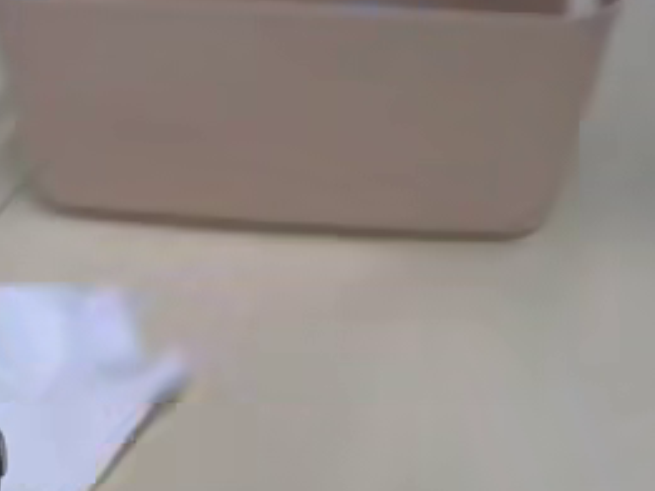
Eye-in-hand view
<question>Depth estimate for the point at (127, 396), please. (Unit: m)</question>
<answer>I'd say 0.321 m.</answer>
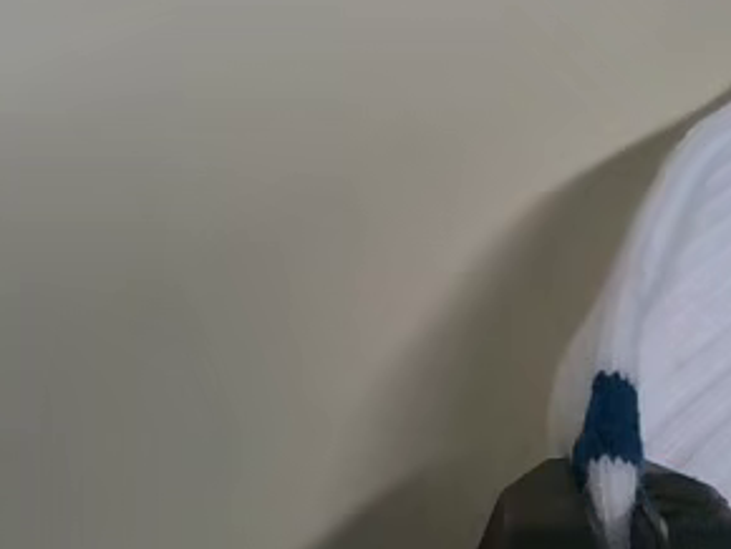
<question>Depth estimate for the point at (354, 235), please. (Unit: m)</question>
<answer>I'd say 0.119 m.</answer>
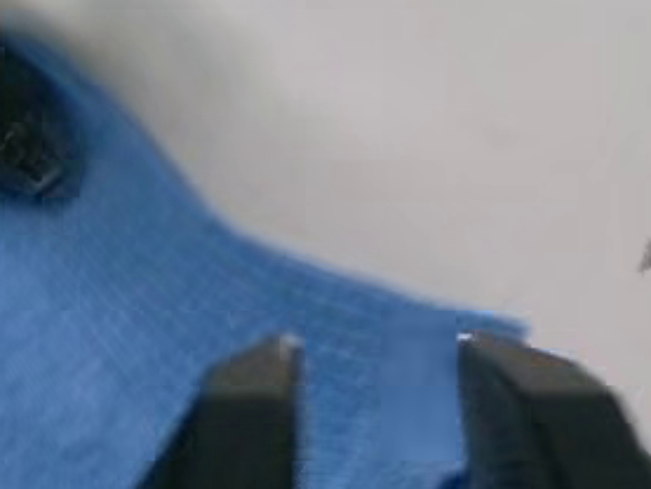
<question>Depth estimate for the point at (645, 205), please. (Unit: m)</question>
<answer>I'd say 0.169 m.</answer>
